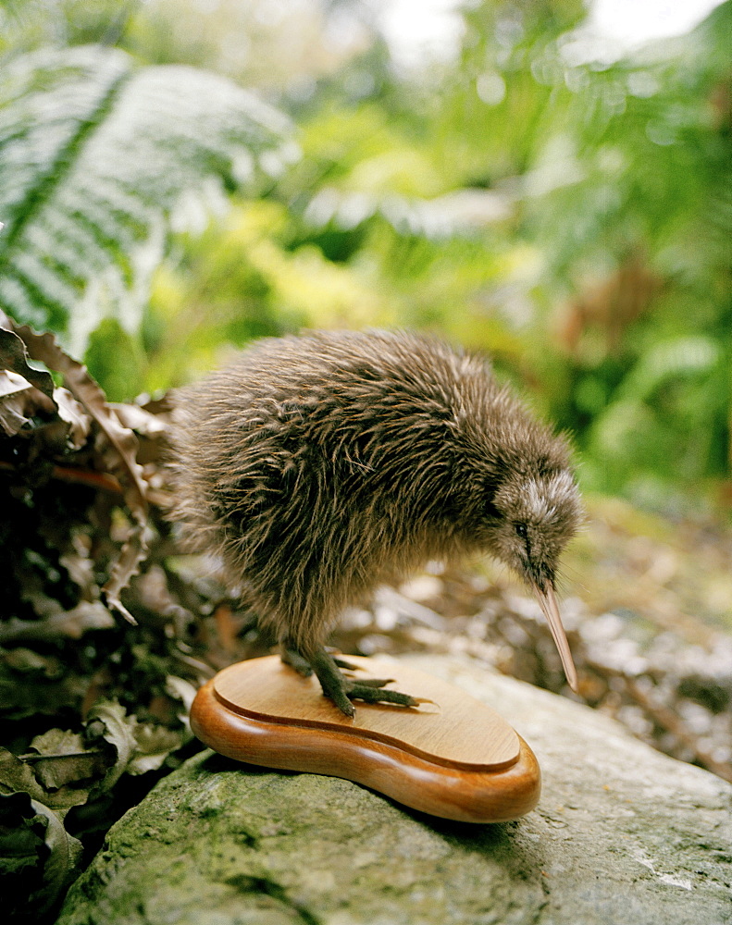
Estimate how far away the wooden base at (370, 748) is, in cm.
43.3
